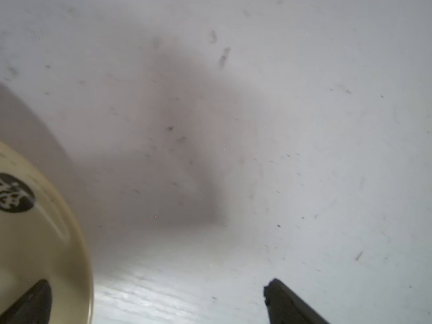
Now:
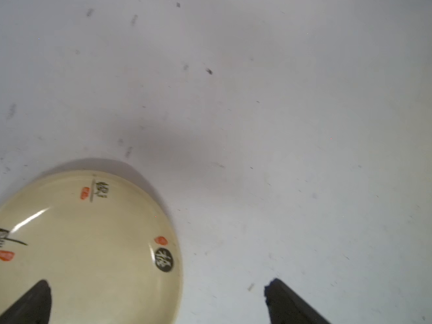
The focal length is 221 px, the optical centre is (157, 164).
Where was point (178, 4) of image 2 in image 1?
out of view
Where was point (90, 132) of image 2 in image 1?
[163, 8]
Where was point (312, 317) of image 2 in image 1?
on the gripper
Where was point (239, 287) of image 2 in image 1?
[347, 258]
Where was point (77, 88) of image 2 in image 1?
out of view
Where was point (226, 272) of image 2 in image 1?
[336, 240]
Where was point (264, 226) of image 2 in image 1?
[384, 179]
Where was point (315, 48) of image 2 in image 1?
out of view
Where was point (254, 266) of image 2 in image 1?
[366, 232]
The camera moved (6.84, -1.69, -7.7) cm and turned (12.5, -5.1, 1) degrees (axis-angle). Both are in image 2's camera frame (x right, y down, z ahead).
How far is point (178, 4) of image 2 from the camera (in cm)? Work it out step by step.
In image 1: out of view, so can't triangulate
Depth ≈ 21.7 cm
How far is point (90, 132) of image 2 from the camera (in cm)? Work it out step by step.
In image 1: (163, 8)
Lens distortion: small, but non-square pixels can throw off triangulation
Depth ≈ 18.7 cm
